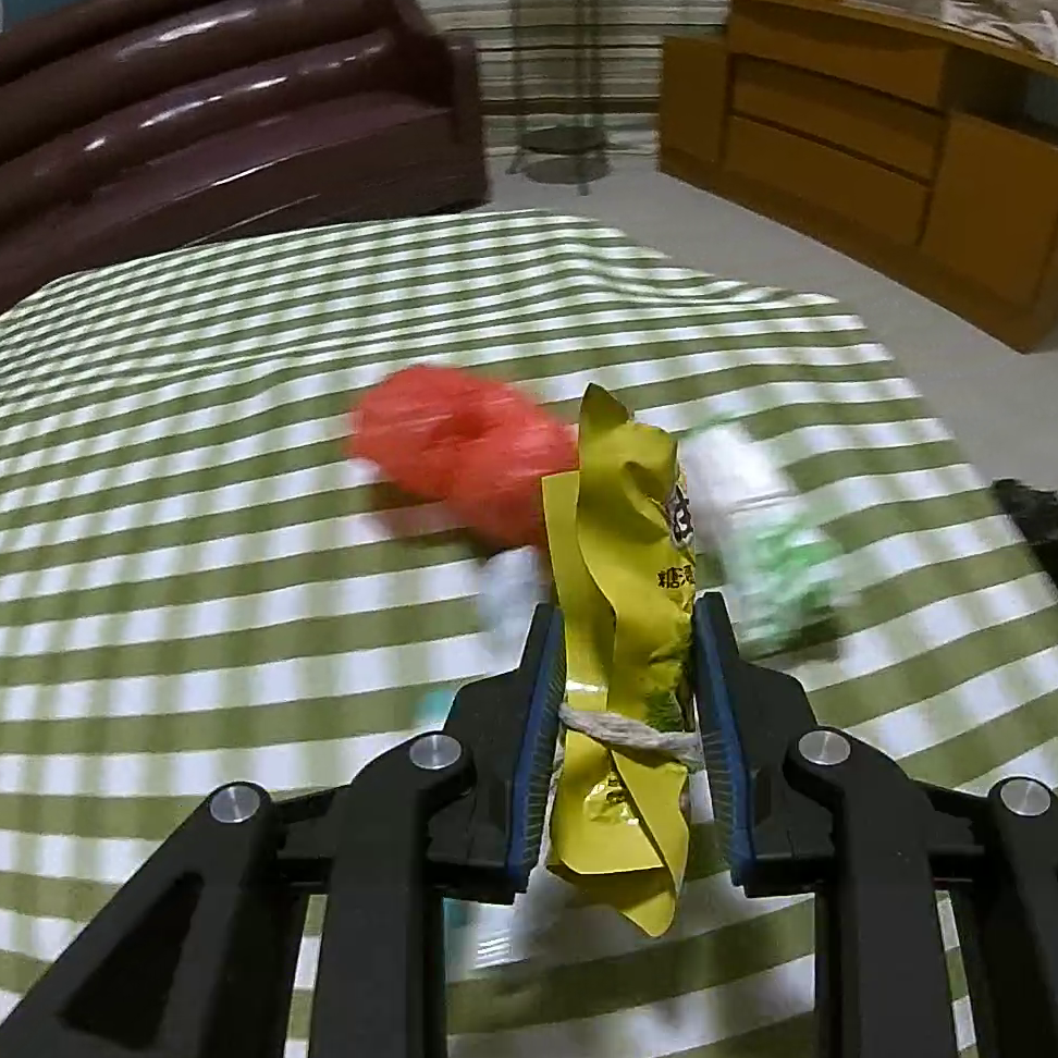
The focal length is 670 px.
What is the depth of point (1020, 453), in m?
1.128
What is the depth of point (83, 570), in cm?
19.0
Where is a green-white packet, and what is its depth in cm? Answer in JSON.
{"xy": [770, 554], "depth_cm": 18.2}
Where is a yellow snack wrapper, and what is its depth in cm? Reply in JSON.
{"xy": [624, 598], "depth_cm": 10.5}
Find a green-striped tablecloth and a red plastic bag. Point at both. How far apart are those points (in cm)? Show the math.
Green-striped tablecloth: at (74, 598), depth ≈ 18.1 cm
Red plastic bag: at (458, 460), depth ≈ 19.6 cm
Offset in the image plane ≈ 16.2 cm
Depth offset = 19.6 - 18.1 = 1.5 cm
Total distance = √(offset in the image plane² + depth offset²) = √(16.2² + 1.5²) = 16.3 cm
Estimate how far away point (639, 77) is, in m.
2.016
